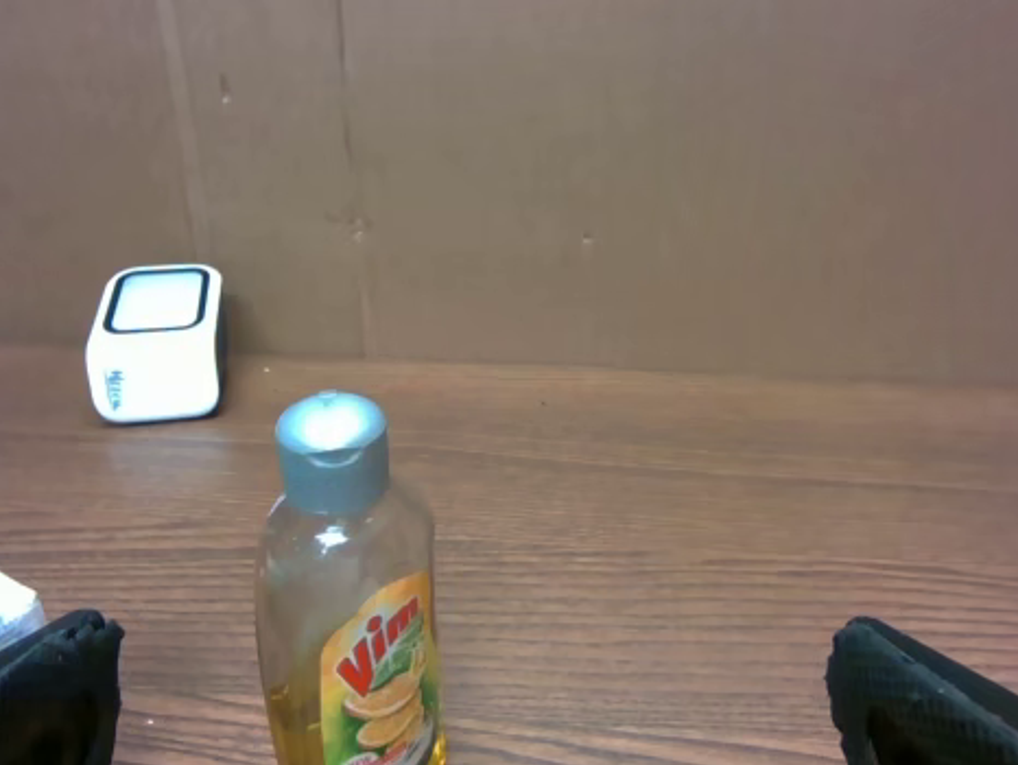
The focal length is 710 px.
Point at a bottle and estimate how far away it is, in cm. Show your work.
Position in the image: (346, 567)
Endpoints: (256, 596), (431, 585)
Apparent span = √((431 − 256)² + (596 − 585)²) = 175 px
Physical span ≈ 5.3 cm
Distance = focal length × physical span ÷ apparent span = 710 × 5.3 ÷ 175 = 21.5 cm
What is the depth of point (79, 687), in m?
0.082
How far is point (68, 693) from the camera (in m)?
0.080
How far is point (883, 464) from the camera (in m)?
0.485
